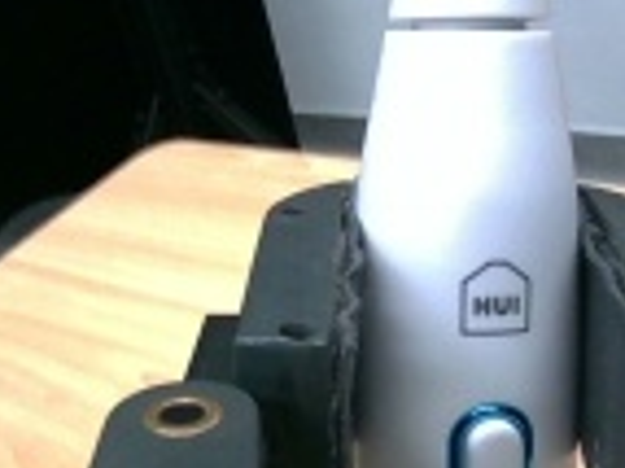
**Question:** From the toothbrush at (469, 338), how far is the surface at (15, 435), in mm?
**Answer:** 351 millimetres.

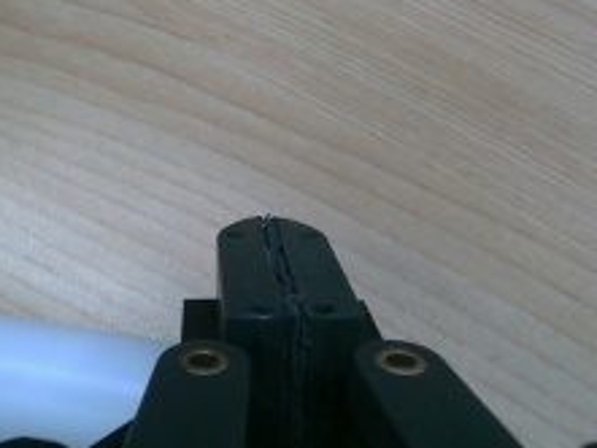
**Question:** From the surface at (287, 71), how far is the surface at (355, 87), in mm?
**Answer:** 18 millimetres.

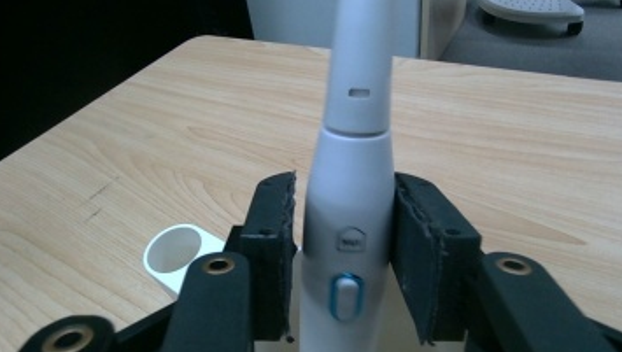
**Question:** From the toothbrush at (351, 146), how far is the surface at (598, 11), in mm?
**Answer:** 2153 millimetres.

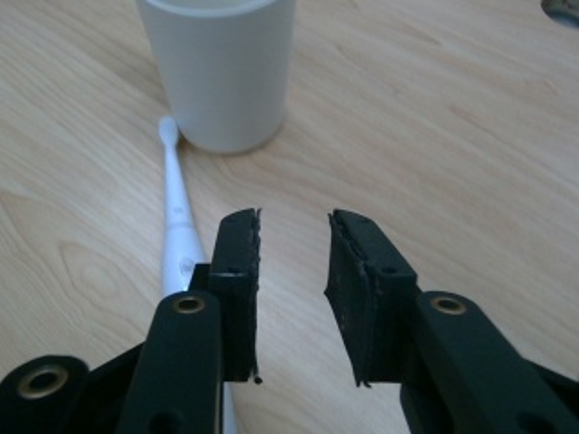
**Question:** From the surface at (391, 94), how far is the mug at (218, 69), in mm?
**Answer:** 136 millimetres.

